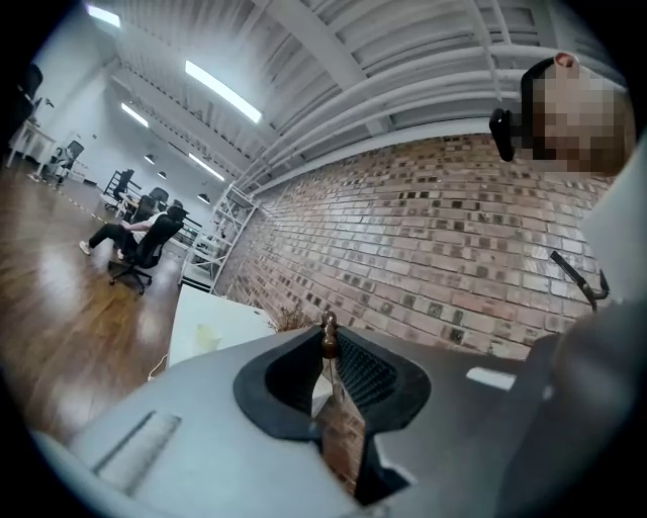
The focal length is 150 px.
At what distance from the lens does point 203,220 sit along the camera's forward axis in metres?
3.73

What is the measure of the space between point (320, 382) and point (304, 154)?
3084 mm

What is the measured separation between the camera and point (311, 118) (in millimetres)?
1306

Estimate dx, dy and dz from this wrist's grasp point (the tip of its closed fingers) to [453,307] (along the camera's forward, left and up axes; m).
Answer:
(0.323, -0.446, -0.125)

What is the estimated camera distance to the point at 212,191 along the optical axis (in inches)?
145.22

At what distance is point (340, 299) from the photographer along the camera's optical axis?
74.9 cm

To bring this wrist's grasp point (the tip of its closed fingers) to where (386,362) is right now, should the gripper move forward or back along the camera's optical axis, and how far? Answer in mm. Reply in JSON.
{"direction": "back", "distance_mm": 51}

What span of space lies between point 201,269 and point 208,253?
0.46m

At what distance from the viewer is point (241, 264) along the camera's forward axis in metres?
1.88

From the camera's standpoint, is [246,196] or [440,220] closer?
[440,220]

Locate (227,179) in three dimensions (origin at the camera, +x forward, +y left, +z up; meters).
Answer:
(3.793, 2.870, 2.282)

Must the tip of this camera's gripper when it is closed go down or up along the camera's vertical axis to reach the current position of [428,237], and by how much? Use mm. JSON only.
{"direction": "up", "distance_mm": 140}

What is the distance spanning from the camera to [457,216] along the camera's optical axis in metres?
0.54

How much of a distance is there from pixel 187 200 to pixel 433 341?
5.42 m

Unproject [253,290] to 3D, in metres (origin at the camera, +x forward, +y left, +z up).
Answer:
(1.359, 0.684, -0.327)

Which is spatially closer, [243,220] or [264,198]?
[264,198]

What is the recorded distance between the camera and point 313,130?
1.40 metres

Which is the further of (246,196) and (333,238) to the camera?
(246,196)

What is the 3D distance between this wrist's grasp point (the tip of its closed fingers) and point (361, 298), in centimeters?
61.0

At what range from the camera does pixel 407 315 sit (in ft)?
1.73

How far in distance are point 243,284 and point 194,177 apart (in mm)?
4097

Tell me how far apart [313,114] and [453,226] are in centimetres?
164.4

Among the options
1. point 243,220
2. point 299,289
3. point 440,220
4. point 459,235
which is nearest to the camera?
point 459,235

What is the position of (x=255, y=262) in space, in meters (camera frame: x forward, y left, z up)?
(1.606, 0.775, -0.065)

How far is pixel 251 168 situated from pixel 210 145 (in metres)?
1.18

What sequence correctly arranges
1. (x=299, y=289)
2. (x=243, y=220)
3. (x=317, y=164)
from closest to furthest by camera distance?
(x=299, y=289) → (x=317, y=164) → (x=243, y=220)

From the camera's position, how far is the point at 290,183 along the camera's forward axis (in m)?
2.09
